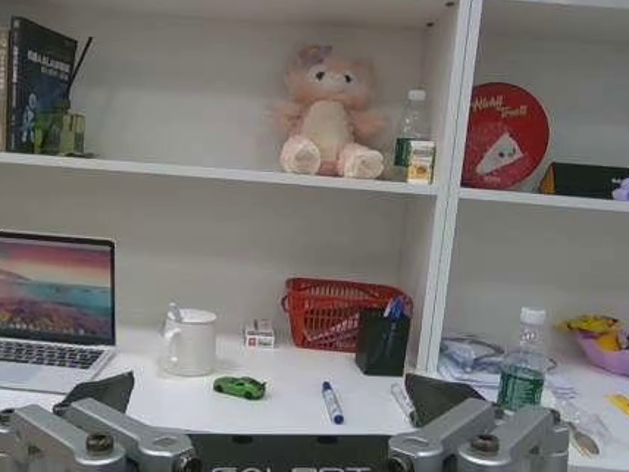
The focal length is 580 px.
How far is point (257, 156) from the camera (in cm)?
128.0
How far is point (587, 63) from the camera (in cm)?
121.3
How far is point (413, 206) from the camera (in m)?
1.209
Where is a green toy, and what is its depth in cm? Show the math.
Location: (240, 387)
Edge pixels: (213, 381), (265, 391)
Span in the image = sqrt((265 - 213)^2 + (391 - 381)^2) = 53 px
Real span: about 8.5 cm
Distance = focal length * real span / span in the image = 580 * 8.5 / 53 = 93.0 cm
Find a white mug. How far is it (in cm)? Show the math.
Location: (190, 341)
Edge pixels: (165, 341), (215, 343)
Span in the image = sqrt((215 - 165)^2 + (343 - 341)^2) = 50 px
Real span: about 8.4 cm
Distance = focal length * real span / span in the image = 580 * 8.4 / 50 = 97.4 cm
